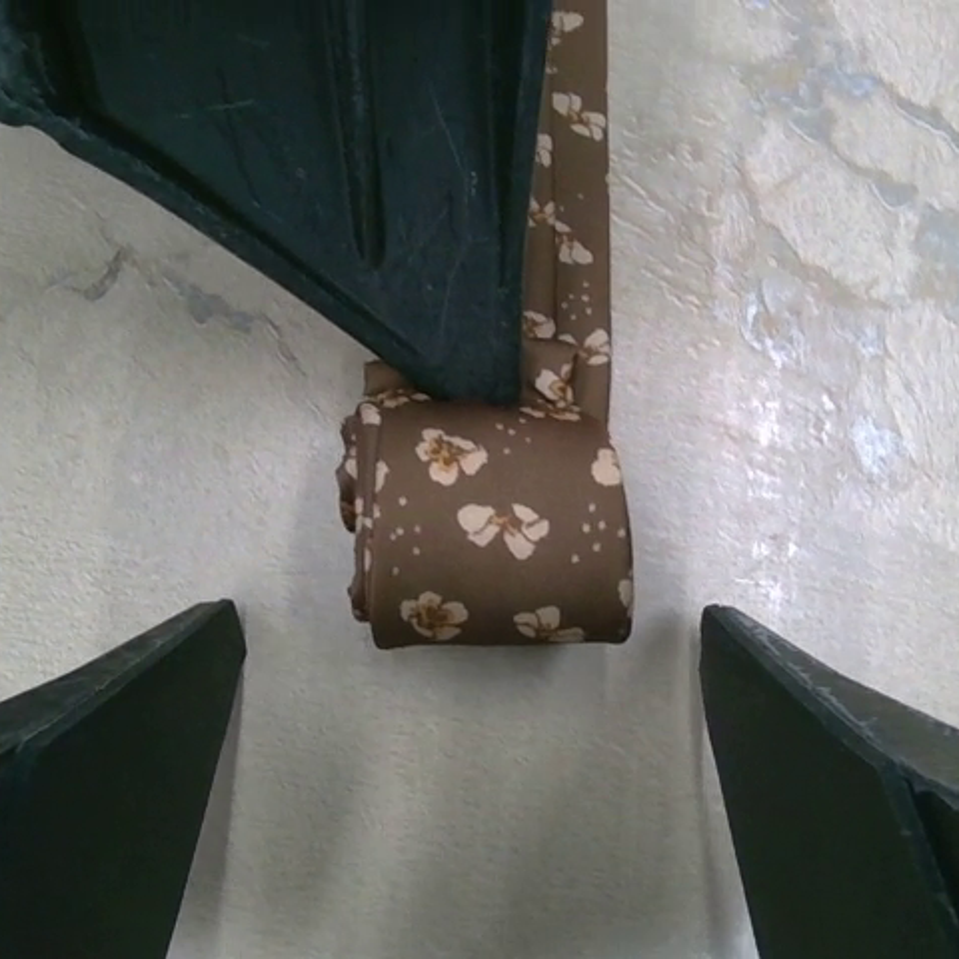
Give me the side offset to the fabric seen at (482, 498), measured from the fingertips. 0.4 cm right
